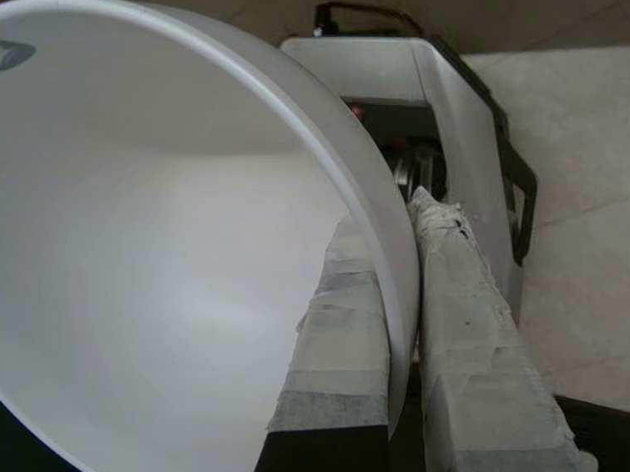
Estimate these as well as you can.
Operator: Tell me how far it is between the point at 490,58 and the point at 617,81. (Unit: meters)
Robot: 0.224 m
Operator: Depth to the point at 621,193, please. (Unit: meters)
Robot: 0.967 m
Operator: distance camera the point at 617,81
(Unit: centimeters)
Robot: 90.3 cm
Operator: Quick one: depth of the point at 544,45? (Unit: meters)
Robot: 0.930 m
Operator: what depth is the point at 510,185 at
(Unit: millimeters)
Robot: 859 mm
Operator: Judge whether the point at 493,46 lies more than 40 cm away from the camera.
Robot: yep
